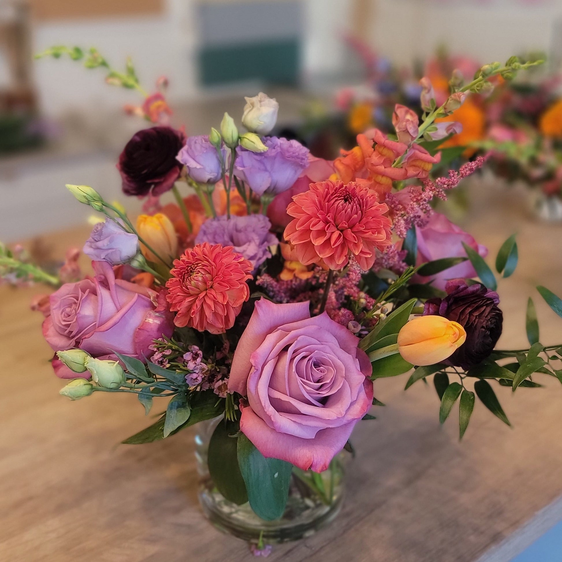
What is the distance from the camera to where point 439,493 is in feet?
2.15

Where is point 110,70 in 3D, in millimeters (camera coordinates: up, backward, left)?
(246, -666, 199)

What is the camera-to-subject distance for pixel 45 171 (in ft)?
7.84

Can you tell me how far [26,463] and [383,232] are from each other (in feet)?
1.81

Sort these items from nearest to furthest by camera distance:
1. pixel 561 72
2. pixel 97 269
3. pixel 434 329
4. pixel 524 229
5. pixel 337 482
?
pixel 434 329 < pixel 97 269 < pixel 337 482 < pixel 524 229 < pixel 561 72

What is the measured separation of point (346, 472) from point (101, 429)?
333 millimetres

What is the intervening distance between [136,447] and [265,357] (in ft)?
1.23

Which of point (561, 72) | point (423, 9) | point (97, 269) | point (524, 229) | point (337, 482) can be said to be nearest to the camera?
point (97, 269)

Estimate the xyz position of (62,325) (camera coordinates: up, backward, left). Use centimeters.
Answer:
(-4, -49, 19)

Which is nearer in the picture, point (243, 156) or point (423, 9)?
point (243, 156)

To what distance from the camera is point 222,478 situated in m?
0.52

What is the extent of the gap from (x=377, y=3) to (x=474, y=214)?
2.59m

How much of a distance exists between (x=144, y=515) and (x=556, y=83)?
141 centimetres

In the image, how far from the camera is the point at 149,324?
19.1 inches

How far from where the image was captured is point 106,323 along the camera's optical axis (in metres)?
0.47

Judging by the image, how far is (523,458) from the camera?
0.69m

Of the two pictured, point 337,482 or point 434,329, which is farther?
point 337,482

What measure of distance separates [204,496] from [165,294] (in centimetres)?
27

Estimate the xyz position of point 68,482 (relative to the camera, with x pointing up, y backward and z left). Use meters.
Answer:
(-0.24, -0.68, 0.25)

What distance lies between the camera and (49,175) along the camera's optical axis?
2404mm

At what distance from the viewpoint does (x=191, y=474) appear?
0.69 metres

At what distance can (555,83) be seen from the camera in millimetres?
1452

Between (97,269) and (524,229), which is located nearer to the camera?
(97,269)
